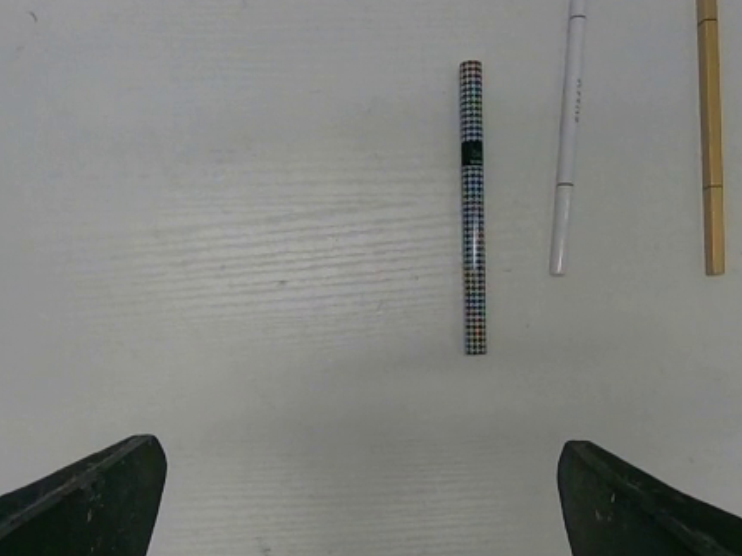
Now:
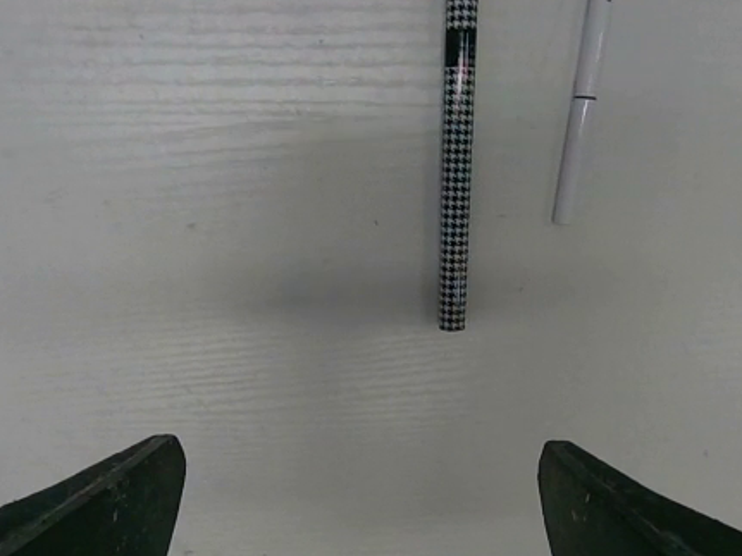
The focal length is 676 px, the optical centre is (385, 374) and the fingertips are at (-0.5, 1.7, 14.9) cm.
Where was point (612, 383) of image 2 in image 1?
[607, 400]
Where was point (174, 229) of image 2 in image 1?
[271, 285]
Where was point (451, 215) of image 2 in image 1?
[471, 267]
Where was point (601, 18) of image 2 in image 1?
[572, 132]
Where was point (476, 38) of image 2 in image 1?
[482, 148]
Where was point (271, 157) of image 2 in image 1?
[341, 232]
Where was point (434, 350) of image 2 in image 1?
[462, 373]
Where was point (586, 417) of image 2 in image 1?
[590, 429]
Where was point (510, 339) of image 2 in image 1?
[522, 364]
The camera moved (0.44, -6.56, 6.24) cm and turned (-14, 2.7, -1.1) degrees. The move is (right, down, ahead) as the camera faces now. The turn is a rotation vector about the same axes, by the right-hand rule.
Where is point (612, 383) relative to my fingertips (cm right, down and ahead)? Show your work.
In image 1: (607, 400)
Lens distortion: small
Without the rotation = (607, 400) rotated by (14, -2.7, 1.1) degrees = (577, 238)
Parallax in y = 238 - 383 = -145 px
Pixels from centre = 238 - 374 = -136 px
Depth = (focal length × move down - pixels from centre × move ahead) / parallax = (676 × (-6.56) - (-136) × 6.24) / (-145) = (-4434.56 - (-848.64)) / (-145) = -3585.92 / (-145) = 24.7 cm
Right of the camera = (x - centre x) × depth / focal length = (612 - 385) × 24.7 / 676 = 8.3 cm
Down from the camera = (y - centre y) × depth / focal length = (383 - 374) × 24.7 / 676 = 0.3 cm
Offset = (right, down, depth) - fingertips = (8.3, 0.3, 24.7) - (-0.5, 1.7, 14.9) = (8.8, -1.4, 9.8) cm
Between the fingers? no
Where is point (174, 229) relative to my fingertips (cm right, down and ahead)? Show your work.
In image 1: (271, 285)
Lens distortion: small
Without the rotation = (271, 285) rotated by (14, -2.7, 1.1) degrees = (233, 103)
Parallax in y = 103 - 229 = -126 px
Pixels from centre = 103 - 374 = -271 px
Depth = (focal length × move down - pixels from centre × move ahead) / parallax = (676 × (-6.56) - (-271) × 6.24) / (-126) = (-4434.56 - (-1691.04)) / (-126) = -2743.52 / (-126) = 21.8 cm
Right of the camera = (x - centre x) × depth / focal length = (174 - 385) × 21.8 / 676 = -6.8 cm
Down from the camera = (y - centre y) × depth / focal length = (229 - 374) × 21.8 / 676 = -4.7 cm
Offset = (right, down, depth) - fingertips = (-6.8, -4.7, 21.8) - (-0.5, 1.7, 14.9) = (-6.3, -6.4, 6.9) cm
Between the fingers? no
